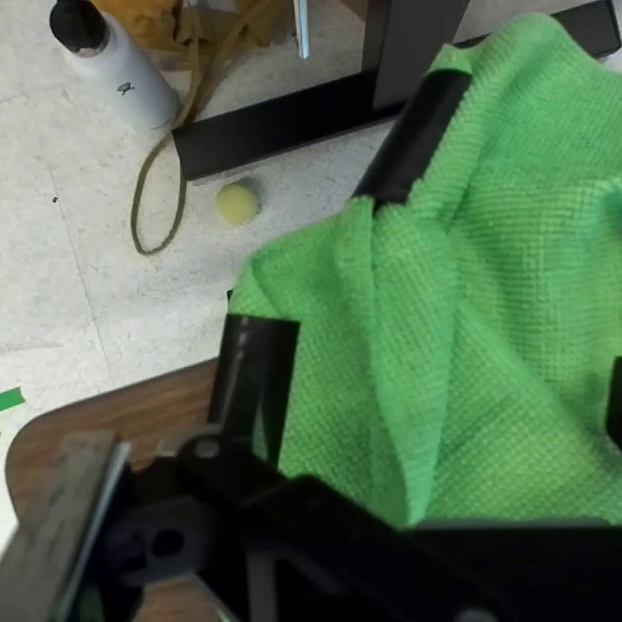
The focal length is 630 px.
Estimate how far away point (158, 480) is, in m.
0.112
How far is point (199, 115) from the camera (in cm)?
83.3
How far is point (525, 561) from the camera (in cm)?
8.8
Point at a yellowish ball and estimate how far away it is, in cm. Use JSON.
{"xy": [238, 202], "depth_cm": 83.8}
